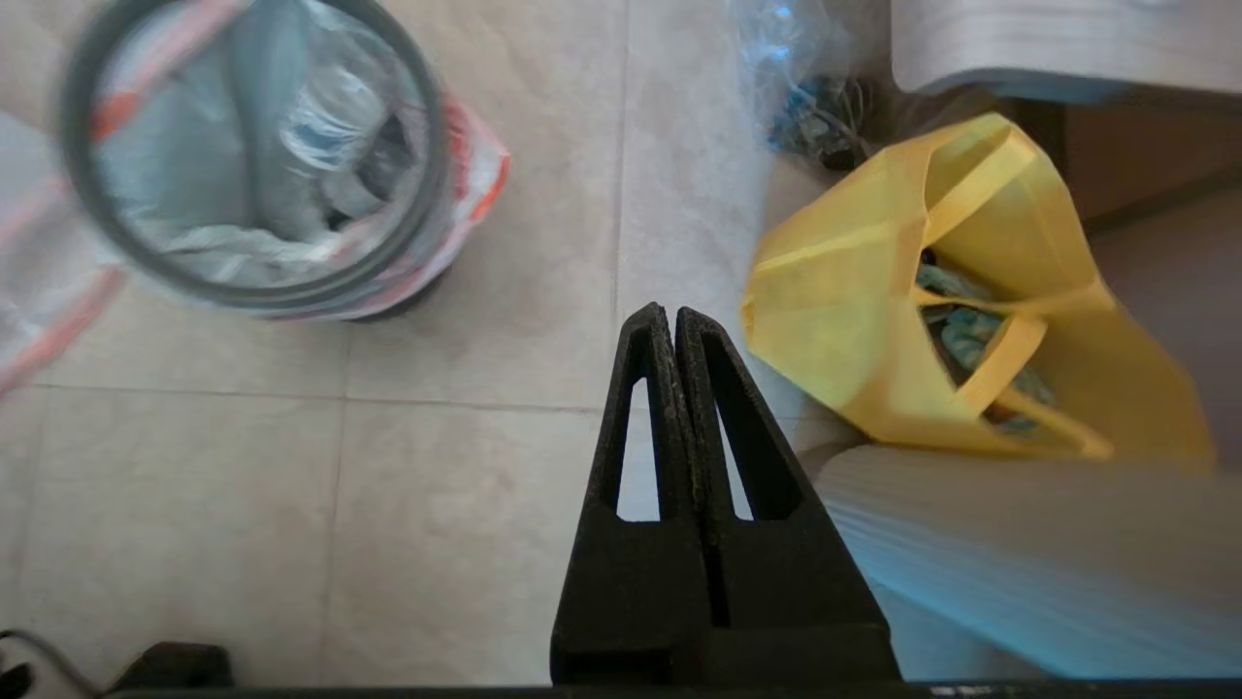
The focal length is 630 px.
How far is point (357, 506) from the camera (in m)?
0.690
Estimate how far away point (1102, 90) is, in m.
0.434
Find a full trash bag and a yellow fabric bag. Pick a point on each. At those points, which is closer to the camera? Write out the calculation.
Full trash bag: at (194, 164), depth ≈ 47.9 cm
Yellow fabric bag: at (873, 321), depth ≈ 58.1 cm
Comparison: 47.9 < 58.1
Closer to the camera: full trash bag
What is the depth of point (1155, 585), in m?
0.284
